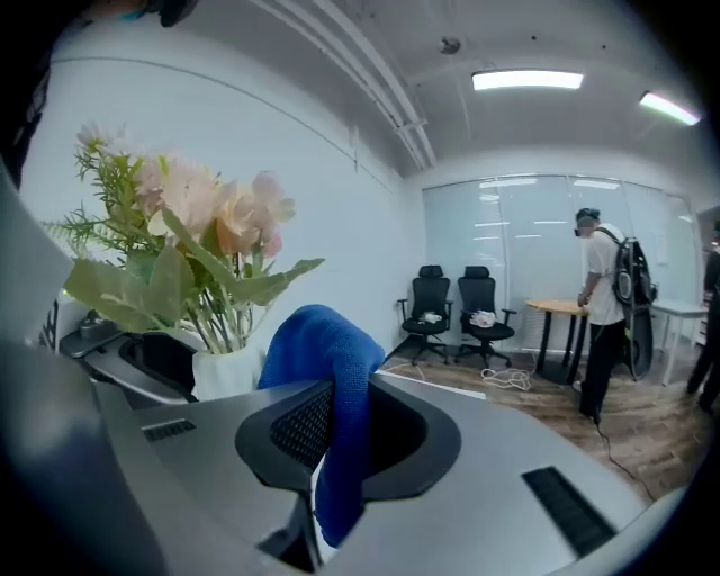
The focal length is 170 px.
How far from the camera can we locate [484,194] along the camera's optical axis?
1818 mm

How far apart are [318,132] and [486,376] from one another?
268.4 centimetres

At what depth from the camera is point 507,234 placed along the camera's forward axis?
5.683 ft

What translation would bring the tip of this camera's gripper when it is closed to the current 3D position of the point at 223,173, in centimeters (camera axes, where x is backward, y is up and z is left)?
(-48.2, 59.5, 63.3)

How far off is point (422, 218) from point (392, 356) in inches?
77.31

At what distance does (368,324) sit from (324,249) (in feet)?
2.705

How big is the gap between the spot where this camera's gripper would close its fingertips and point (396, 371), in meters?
1.856

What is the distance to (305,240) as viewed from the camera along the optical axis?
100.1 centimetres

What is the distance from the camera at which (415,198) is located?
2325 millimetres

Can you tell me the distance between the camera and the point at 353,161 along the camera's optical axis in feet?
4.517

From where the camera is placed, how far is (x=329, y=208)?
1156mm

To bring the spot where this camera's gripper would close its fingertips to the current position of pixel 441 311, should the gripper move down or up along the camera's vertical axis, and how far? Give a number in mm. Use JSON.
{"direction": "down", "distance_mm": 247}

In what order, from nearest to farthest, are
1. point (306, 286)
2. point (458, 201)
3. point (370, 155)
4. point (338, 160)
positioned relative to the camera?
point (306, 286) → point (338, 160) → point (370, 155) → point (458, 201)

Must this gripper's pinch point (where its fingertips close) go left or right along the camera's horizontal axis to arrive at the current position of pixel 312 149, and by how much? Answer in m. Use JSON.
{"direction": "left", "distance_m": 0.323}

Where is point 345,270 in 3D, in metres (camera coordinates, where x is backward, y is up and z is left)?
(-1.306, 0.135, 0.096)

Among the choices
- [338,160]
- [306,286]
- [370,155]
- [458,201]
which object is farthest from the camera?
[458,201]

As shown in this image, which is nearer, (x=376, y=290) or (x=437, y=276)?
(x=376, y=290)

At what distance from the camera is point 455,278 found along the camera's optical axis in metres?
2.168

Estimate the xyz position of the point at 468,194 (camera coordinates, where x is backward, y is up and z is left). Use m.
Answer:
(-1.935, 1.300, -1.525)

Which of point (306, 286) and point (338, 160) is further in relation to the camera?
point (338, 160)

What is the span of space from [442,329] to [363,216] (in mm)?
1475

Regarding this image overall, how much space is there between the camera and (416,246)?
240.4 cm

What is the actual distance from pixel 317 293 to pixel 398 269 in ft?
4.325

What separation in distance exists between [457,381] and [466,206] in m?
2.188

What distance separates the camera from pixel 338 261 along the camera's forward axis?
1236 millimetres

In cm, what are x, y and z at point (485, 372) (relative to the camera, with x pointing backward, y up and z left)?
(-143.3, -89.4, -133.6)

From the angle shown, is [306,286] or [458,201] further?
[458,201]
